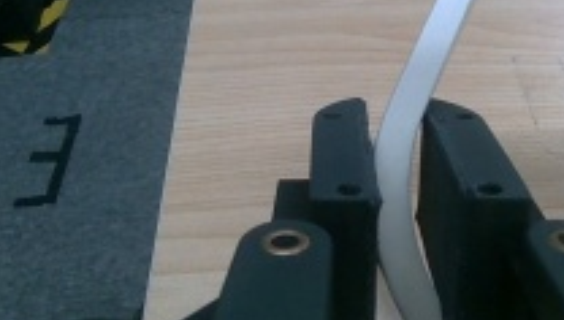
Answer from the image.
Operator: How much extra distance from the camera does the surface at [250, 42] have compared with the surface at [508, 253] (centimeters)? Tell me briefly.
Robot: Looks like 20.0 cm.
Operator: 40 cm: is the surface at [215, 269] farther than that from the camera? Return a boolean.
Robot: false
Operator: Which object has the greater depth, the surface at [500, 36] or the surface at [150, 315]? Tell me briefly.
Robot: I'd go with the surface at [500, 36].
